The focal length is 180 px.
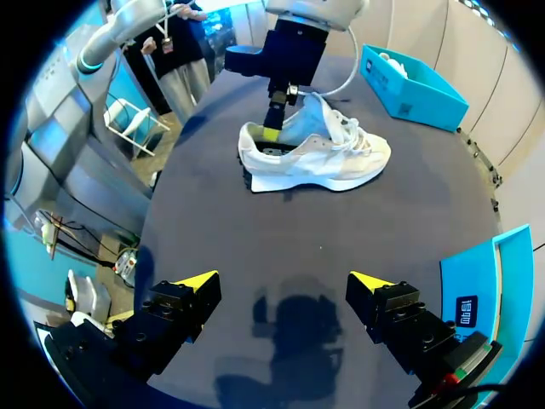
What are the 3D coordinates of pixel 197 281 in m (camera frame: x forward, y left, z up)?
(0.088, 0.050, -0.041)

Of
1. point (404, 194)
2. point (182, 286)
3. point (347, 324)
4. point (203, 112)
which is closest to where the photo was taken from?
point (182, 286)

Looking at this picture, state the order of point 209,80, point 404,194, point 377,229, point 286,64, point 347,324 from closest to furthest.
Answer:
point 286,64 < point 347,324 < point 377,229 < point 404,194 < point 209,80

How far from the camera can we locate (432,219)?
27.8 cm

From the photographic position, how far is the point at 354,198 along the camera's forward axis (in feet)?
1.030

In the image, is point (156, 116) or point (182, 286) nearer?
point (182, 286)

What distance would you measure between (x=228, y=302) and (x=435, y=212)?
441 mm

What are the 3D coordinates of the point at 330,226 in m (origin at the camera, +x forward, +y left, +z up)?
(0.297, -0.078, -0.028)

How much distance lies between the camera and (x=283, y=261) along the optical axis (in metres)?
0.281

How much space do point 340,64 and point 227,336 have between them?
1.011 m

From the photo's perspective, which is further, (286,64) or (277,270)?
(277,270)

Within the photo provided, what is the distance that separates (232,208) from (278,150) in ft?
0.452

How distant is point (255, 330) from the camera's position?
0.236 meters

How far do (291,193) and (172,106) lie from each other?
4.365ft

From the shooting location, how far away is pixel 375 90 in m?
0.467

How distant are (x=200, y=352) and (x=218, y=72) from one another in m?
2.550

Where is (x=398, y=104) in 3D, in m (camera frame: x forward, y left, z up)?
(0.363, -0.320, 0.295)

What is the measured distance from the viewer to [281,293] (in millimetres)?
259

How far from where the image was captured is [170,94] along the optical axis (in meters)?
0.890

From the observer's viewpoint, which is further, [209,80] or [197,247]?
[209,80]

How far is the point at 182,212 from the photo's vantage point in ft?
1.103

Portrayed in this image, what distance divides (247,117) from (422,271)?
55.2cm

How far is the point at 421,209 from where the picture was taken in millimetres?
290
